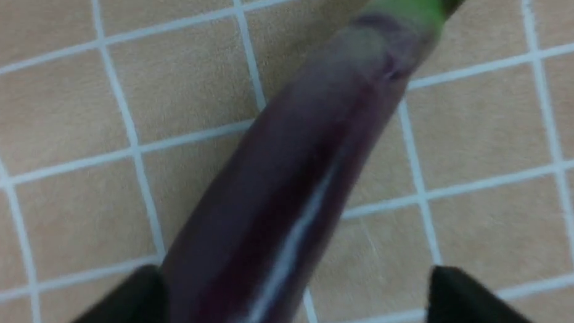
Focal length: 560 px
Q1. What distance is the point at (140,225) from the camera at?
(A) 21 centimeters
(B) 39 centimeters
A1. (A) 21 centimeters

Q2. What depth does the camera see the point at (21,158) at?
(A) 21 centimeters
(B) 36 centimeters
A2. (A) 21 centimeters

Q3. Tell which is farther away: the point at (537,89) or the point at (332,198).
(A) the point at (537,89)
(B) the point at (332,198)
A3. (A) the point at (537,89)

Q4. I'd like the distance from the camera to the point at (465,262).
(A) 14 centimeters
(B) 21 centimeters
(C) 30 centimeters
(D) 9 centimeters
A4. (B) 21 centimeters

